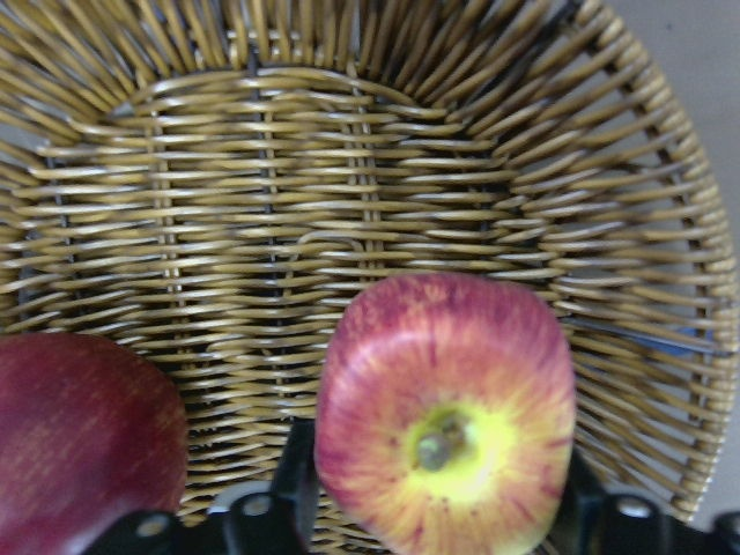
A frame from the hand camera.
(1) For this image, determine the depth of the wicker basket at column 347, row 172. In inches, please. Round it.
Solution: approx. 7 in
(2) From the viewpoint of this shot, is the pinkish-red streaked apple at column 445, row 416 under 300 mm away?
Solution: yes
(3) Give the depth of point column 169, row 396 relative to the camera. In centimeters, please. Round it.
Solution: approx. 17 cm
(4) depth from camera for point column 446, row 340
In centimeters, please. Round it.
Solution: approx. 12 cm
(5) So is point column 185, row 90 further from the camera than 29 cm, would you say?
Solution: no
